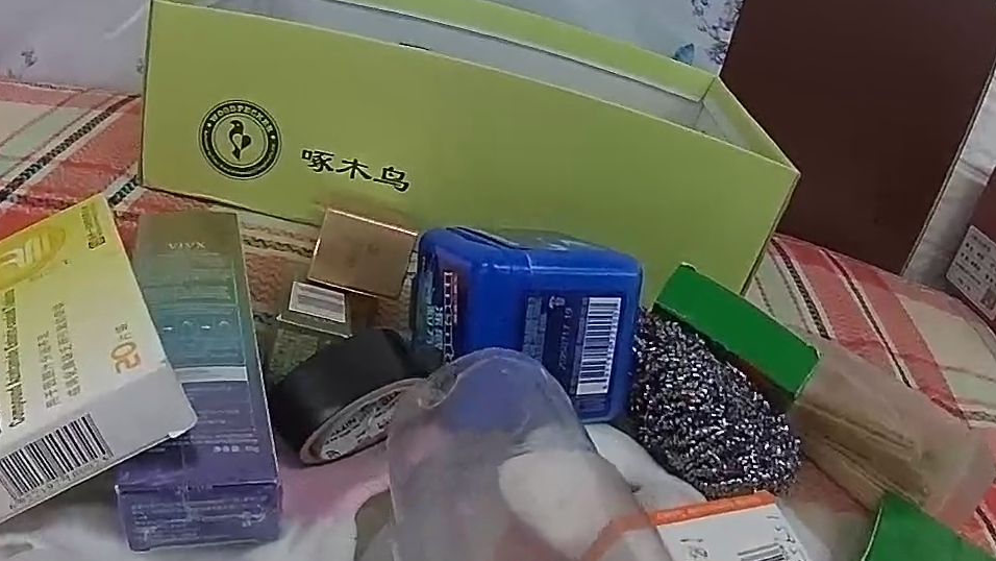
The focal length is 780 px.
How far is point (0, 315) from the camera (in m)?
0.19
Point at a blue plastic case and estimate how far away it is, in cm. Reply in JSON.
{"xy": [558, 300], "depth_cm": 22.2}
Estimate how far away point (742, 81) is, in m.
0.45
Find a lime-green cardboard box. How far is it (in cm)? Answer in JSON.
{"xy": [298, 89], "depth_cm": 29.0}
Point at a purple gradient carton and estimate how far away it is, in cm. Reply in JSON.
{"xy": [205, 484], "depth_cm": 17.2}
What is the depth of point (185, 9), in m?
0.27
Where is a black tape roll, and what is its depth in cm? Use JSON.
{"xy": [332, 404], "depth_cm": 20.6}
